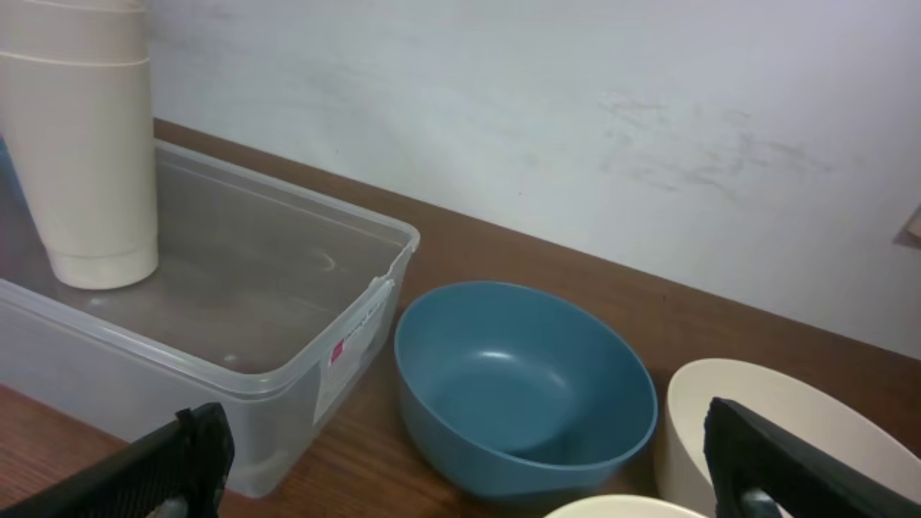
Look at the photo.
Prompt: Which direction should the gripper move sideways to give the container seen at (248, 330) a wide berth?
Response: right

Prompt: State whether the fingertips appear to the right or left of the blue bowl seen at (528, 407) in the image.
Response: left

